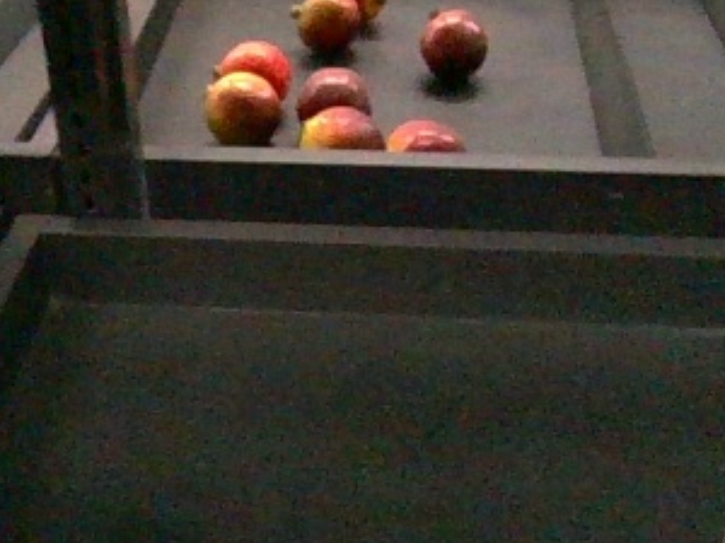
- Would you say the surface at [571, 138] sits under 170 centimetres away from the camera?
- Yes
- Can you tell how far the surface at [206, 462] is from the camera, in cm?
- Roughly 66.6 centimetres
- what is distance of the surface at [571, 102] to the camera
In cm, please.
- Roughly 114.1 centimetres
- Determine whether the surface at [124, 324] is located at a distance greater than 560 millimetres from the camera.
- Yes
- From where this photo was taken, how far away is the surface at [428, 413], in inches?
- Roughly 28.4 inches
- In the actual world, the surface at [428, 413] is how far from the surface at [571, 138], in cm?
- Roughly 45.9 centimetres
